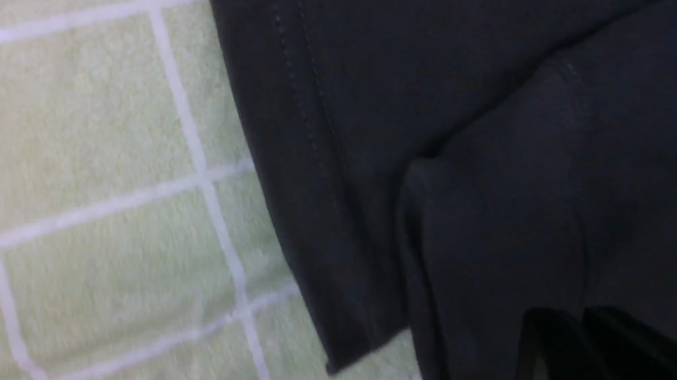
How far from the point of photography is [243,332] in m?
0.158

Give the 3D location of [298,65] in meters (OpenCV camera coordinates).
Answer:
(-0.010, -0.031, 0.152)

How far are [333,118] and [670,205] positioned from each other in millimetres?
123

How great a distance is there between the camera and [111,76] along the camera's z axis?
13.7 centimetres

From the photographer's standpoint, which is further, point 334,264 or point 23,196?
point 334,264

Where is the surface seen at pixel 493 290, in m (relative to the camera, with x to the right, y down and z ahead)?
(0.047, 0.030, 0.182)

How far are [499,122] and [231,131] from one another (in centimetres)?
7.7

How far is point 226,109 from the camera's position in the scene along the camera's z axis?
14.7 cm

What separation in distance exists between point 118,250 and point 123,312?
1.6 cm

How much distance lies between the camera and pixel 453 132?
171mm

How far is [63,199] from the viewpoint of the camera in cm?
13.7

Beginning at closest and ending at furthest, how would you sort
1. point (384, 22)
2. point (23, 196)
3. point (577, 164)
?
point (23, 196) → point (384, 22) → point (577, 164)

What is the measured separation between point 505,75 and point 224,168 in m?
0.084

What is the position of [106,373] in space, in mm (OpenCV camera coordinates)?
(-56, 44, 147)

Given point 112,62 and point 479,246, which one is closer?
point 112,62

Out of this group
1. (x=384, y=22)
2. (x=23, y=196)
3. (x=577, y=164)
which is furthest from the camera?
(x=577, y=164)

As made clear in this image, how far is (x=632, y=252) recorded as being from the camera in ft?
0.655

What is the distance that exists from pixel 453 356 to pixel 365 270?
4.1 cm

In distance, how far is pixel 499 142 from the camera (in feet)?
0.573

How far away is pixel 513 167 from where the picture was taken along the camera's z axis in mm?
177

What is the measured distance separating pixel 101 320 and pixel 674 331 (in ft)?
0.616

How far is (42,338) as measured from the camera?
0.140 m

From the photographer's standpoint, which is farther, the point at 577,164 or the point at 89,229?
the point at 577,164
